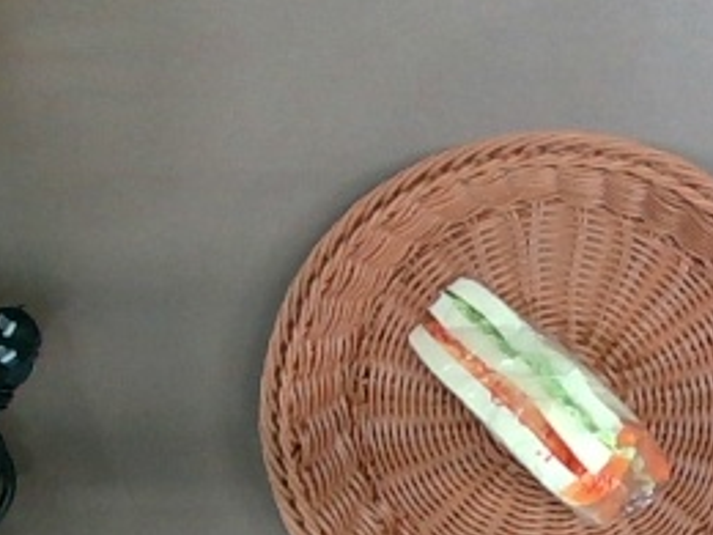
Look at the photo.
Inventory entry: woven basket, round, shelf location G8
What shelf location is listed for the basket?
The basket's listed shelf location is G8.
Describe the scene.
A round, reddish-brown woven basket sits on a plain grey surface, with a sandwich in clear wrapping lying inside it. Part of a black object with light marks shows at the left edge.
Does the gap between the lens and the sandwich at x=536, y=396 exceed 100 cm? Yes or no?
No
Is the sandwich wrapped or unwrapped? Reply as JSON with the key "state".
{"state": "wrapped"}
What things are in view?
A wrapped sandwich, a round woven basket, a grey surface and part of a black object at the left edge.
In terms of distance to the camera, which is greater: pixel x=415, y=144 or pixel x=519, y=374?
Pixel x=415, y=144
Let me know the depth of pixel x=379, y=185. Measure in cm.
57.3 cm
